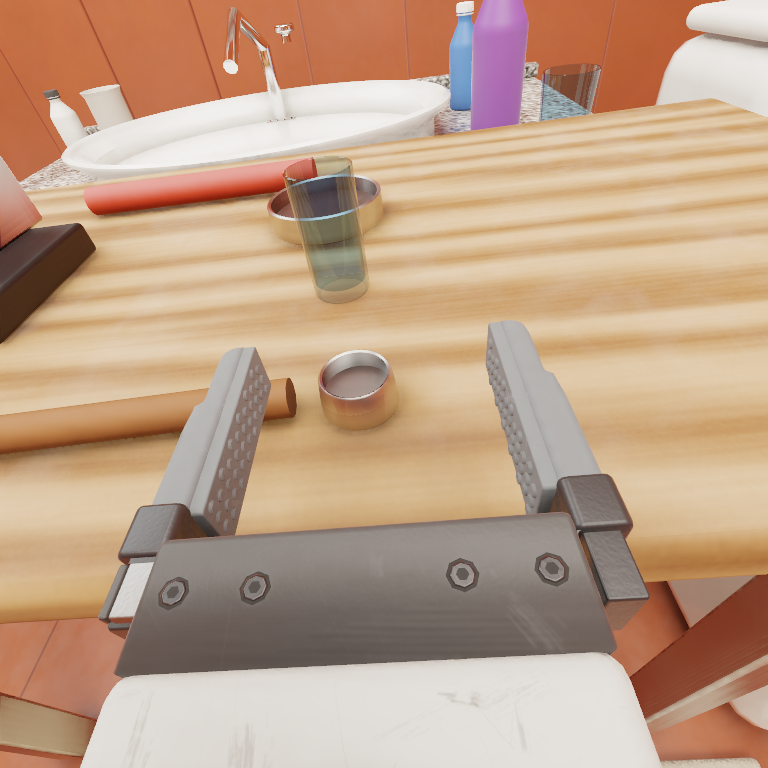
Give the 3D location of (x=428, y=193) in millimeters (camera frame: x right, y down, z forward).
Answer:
(38, -163, 362)

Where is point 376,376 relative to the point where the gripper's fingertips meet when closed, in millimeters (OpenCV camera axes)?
(0, 6, 61)

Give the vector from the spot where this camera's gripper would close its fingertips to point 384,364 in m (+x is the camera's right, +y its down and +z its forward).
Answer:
(0.003, 0.000, 0.056)

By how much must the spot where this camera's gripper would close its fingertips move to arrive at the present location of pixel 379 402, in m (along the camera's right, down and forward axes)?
(0.001, 0.017, 0.044)

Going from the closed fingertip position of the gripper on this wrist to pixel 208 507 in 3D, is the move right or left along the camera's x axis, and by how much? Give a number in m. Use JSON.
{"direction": "left", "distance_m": 0.034}

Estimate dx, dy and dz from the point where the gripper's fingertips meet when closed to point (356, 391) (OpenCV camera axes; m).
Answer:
(-0.009, 0.012, 0.056)

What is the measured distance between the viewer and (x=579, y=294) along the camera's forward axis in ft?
0.764

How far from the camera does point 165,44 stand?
3.836ft

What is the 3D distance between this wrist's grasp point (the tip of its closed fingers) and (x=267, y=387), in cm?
3.4

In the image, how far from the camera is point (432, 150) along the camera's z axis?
1.461ft

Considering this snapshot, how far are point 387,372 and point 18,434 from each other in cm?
16.2

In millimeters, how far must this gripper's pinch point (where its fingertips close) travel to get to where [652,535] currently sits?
108

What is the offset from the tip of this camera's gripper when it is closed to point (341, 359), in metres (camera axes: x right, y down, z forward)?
(-0.016, -0.002, 0.062)

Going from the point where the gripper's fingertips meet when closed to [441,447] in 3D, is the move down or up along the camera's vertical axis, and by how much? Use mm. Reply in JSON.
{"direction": "down", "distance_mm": 34}

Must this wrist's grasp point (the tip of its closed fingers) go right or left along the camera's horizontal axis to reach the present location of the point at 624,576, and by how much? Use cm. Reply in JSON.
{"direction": "right", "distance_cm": 4.3}

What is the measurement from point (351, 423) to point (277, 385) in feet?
0.119

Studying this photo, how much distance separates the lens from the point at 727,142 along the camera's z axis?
36.6 cm

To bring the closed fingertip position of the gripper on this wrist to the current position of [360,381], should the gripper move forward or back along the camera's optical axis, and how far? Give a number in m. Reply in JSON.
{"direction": "forward", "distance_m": 0.060}

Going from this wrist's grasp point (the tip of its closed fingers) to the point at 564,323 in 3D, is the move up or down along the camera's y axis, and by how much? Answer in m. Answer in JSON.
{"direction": "up", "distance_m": 0.022}
